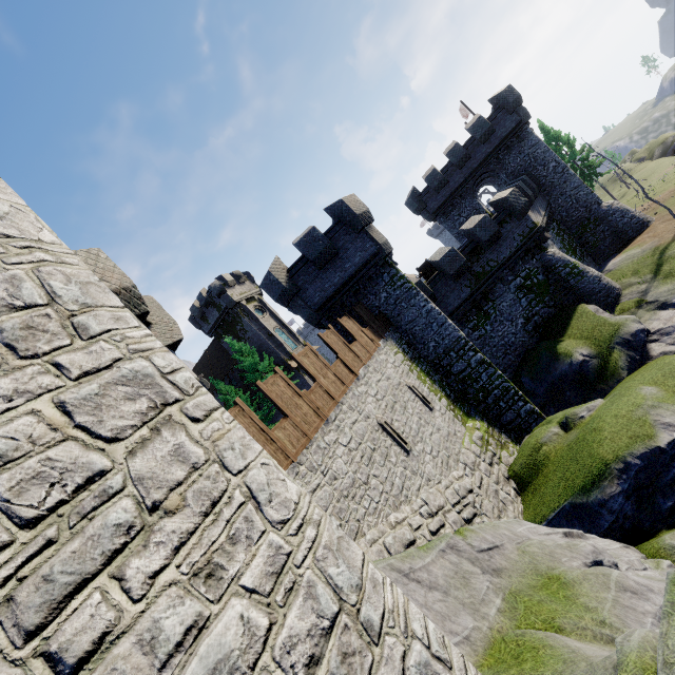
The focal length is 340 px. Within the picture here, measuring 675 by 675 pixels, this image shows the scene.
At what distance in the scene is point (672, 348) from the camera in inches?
637

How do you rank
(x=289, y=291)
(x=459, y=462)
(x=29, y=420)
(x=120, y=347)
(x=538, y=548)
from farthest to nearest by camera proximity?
(x=289, y=291)
(x=459, y=462)
(x=538, y=548)
(x=120, y=347)
(x=29, y=420)

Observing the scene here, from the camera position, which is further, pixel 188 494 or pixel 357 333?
pixel 357 333

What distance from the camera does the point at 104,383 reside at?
111 inches

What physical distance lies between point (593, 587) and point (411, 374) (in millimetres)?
10447

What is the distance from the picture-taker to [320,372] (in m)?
11.5

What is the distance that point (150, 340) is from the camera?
3.50 m

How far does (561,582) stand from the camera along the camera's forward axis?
579cm

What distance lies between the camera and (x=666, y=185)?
37531 millimetres

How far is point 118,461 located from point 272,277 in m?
15.3

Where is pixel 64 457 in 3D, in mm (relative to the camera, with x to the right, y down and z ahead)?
(-1889, 829, 2338)

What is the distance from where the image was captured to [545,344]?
20.8 meters

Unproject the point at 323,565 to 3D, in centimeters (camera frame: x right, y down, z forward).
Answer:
(-13, 203, 301)

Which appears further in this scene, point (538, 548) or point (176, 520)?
point (538, 548)

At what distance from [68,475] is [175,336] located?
872 cm

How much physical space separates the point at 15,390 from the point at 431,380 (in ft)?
52.9

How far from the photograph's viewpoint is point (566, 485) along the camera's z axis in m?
11.8

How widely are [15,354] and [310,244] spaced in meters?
15.4

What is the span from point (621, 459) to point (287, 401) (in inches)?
426

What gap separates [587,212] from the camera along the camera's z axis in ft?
92.8

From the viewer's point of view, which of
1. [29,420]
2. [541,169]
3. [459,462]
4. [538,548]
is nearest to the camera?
[29,420]

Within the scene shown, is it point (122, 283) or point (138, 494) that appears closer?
point (138, 494)

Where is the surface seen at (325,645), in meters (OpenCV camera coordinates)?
(-0.09, 2.39, 2.62)
